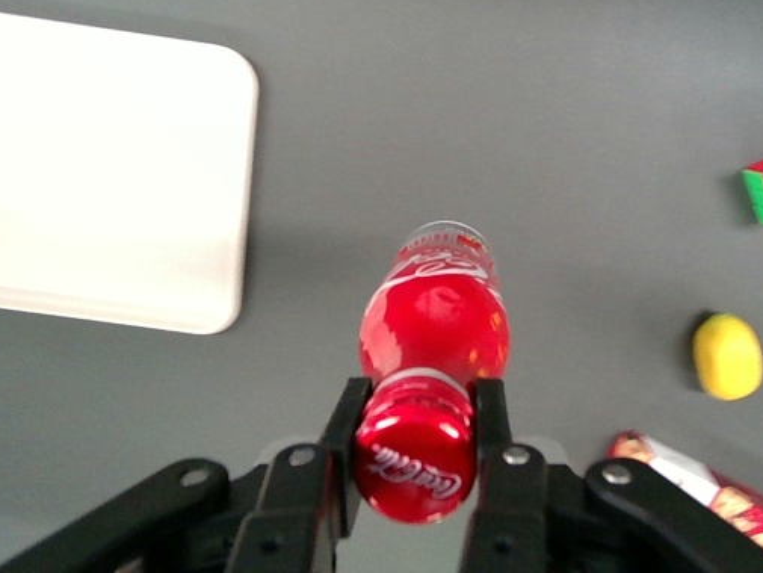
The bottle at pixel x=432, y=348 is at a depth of 15.8 cm.
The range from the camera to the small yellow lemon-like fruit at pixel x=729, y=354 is 49.7 cm.
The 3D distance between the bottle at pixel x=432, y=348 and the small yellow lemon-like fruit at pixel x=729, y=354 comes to 42.5 cm.
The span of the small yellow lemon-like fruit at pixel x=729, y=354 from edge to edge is 5.8 cm.
